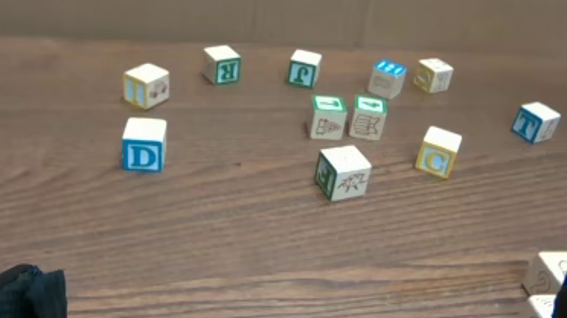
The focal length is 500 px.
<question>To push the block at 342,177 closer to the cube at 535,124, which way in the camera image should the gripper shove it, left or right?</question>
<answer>right</answer>
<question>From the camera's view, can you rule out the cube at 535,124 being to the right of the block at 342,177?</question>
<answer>no</answer>
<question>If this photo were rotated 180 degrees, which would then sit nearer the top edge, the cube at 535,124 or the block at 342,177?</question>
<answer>the block</answer>
